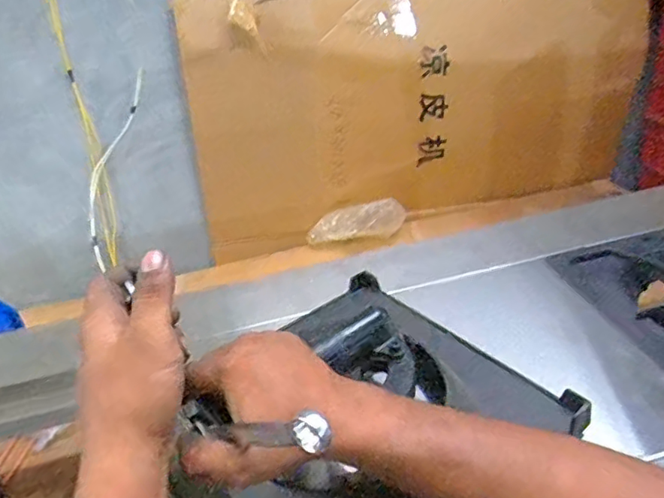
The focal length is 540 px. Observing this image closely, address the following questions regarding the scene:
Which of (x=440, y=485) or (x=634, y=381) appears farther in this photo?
(x=634, y=381)

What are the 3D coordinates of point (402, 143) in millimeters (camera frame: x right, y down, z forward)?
(199, -300, 1494)

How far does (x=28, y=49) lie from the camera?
3.700 ft

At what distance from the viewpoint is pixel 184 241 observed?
139.0 centimetres

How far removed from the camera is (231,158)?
1379 millimetres

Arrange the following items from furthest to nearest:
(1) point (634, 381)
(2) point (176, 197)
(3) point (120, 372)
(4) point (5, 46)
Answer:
(2) point (176, 197) > (4) point (5, 46) > (1) point (634, 381) > (3) point (120, 372)

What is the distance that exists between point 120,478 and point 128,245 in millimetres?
1128

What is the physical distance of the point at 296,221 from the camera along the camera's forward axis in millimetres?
1482

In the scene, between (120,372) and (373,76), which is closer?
(120,372)

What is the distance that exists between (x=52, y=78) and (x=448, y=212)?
0.972 m

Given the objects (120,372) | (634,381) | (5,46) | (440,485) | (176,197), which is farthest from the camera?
(176,197)

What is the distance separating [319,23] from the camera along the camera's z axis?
1243 millimetres

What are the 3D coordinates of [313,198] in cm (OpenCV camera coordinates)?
(-4.9, -13.6, 144.1)

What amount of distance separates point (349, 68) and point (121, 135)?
56.9cm

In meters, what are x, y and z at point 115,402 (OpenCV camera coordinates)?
(-0.117, 0.083, 0.301)

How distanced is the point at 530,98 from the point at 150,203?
0.968 meters

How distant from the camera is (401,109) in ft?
4.564

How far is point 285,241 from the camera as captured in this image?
151.2 cm

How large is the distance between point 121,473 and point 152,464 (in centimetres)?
1.6

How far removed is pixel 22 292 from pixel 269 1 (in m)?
0.894

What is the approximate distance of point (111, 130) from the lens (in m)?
1.223

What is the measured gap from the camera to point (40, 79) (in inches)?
45.65
